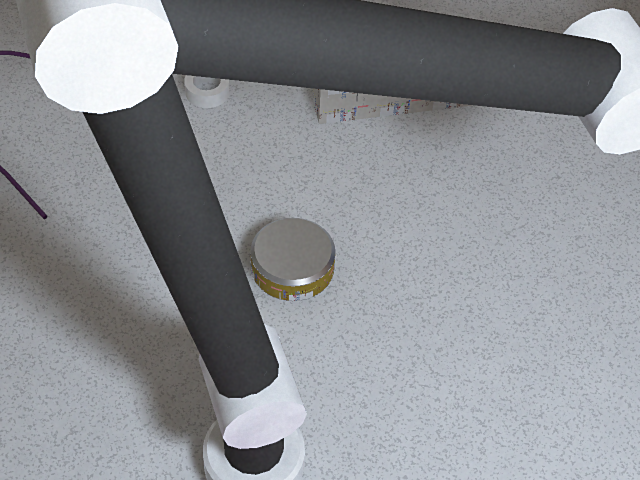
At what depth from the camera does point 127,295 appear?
110.4cm

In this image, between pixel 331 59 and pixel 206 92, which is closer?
pixel 331 59

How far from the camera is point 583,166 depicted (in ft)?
4.033

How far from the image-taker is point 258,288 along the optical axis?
111.5 cm

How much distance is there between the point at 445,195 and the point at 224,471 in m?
0.410

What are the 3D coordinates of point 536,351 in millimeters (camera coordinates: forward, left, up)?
(1080, -211, -109)

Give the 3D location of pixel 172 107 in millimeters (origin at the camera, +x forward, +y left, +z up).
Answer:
(592, 79, 71)

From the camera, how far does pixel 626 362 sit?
3.530 feet

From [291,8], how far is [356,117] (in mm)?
676

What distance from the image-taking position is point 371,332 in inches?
42.80

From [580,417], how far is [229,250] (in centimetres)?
47.4

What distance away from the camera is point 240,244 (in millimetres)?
1148

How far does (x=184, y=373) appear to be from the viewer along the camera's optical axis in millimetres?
1052

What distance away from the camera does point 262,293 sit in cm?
111.1

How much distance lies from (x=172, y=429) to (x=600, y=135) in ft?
1.600

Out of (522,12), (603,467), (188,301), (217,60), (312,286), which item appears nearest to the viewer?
(217,60)

